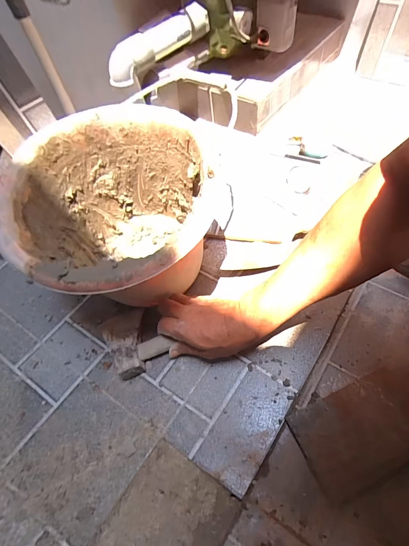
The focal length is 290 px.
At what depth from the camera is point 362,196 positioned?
286 mm

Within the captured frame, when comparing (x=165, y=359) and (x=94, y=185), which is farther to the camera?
(x=94, y=185)

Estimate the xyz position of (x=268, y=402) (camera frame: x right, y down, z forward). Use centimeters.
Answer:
(9.1, 18.4, 38.4)

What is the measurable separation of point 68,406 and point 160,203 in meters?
0.368

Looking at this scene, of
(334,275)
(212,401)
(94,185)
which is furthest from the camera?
(94,185)

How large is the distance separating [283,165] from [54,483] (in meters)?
0.720

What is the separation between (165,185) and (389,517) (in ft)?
1.982

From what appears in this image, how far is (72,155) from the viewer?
18.54 inches

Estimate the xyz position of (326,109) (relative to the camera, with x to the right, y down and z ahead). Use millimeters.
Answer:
(391, -506, 934)

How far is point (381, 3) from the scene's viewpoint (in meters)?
0.801

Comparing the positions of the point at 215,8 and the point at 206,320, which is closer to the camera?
the point at 206,320

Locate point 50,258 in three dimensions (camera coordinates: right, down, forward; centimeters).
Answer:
(-19.9, -1.6, 40.2)

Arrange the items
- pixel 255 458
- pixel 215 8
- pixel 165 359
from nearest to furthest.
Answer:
pixel 255 458 < pixel 165 359 < pixel 215 8

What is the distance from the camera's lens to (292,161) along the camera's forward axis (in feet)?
2.228

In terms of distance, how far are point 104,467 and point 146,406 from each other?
0.087m

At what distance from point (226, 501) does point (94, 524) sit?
0.162 meters

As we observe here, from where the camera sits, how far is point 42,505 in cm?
35.1

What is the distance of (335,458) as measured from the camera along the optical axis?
1.238 feet

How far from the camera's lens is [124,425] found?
393 millimetres

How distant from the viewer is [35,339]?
493mm

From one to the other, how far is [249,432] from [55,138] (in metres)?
0.488

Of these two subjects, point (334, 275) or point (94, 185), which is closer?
point (334, 275)

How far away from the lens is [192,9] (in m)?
0.657
